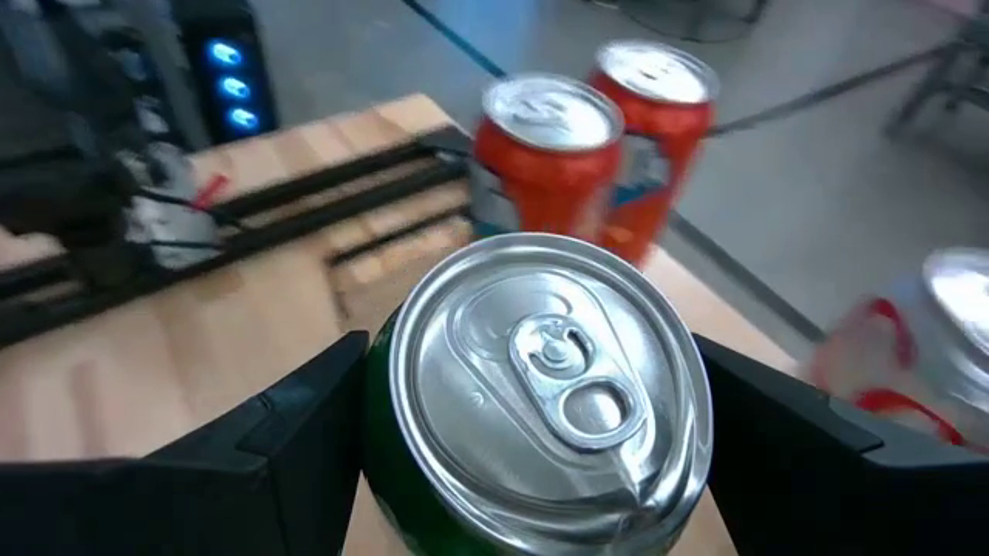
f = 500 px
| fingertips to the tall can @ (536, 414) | 1.2 in |
